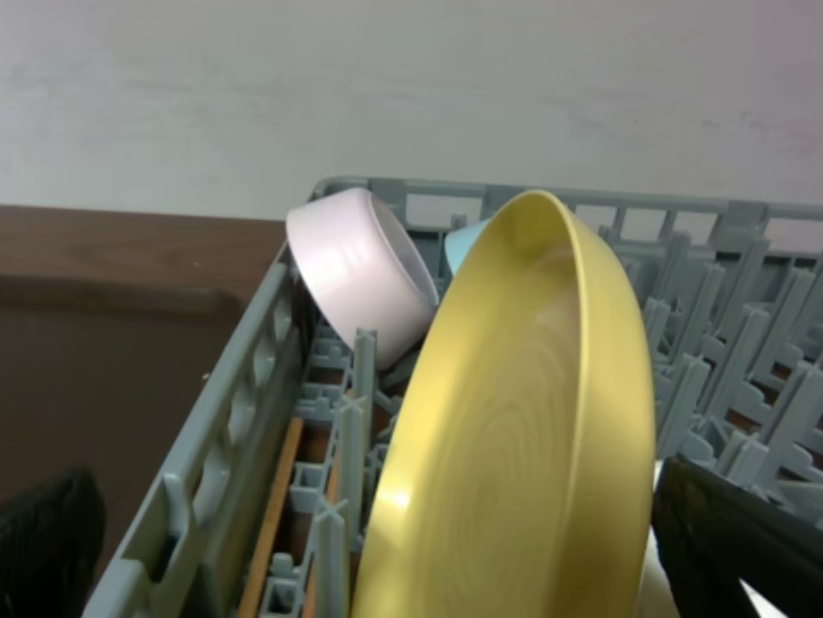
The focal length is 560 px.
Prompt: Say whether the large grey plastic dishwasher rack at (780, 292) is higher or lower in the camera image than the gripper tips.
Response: higher

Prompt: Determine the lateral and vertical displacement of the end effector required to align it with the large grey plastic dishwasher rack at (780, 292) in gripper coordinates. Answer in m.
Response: right: 0.30 m, down: 0.09 m

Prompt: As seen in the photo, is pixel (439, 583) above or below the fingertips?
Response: below

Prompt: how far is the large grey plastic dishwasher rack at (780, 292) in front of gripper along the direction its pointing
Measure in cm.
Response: 31 cm

